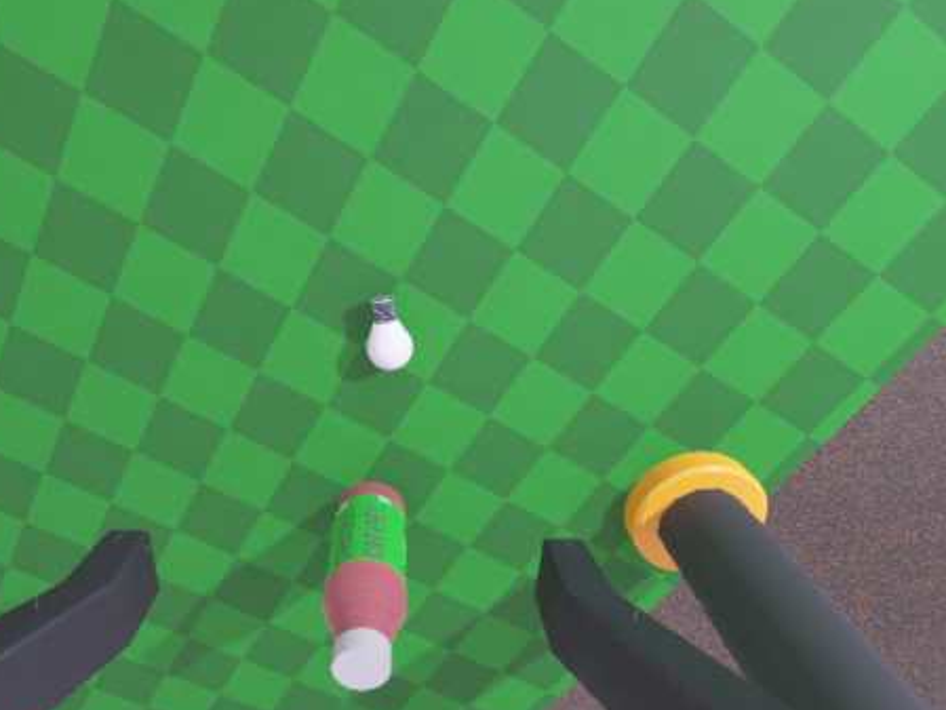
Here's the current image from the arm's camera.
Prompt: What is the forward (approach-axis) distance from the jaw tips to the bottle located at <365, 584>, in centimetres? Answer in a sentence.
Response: The forward distance from the fingertips along the tool axis to the bottle located at <365, 584> is 13.7 centimetres.

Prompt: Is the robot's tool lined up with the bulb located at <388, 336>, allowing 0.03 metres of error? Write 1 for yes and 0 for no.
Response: 1

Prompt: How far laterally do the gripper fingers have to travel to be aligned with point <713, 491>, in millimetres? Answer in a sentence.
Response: Compared with the fingertips, point <713, 491> sits off to the side by 221 millimetres right.

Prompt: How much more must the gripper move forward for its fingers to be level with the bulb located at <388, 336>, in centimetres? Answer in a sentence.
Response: The bulb located at <388, 336> lies ahead of the gripper tips, along the gripper axis, by 21.4 centimetres.

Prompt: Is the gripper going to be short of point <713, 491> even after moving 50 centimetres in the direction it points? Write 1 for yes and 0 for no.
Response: 0

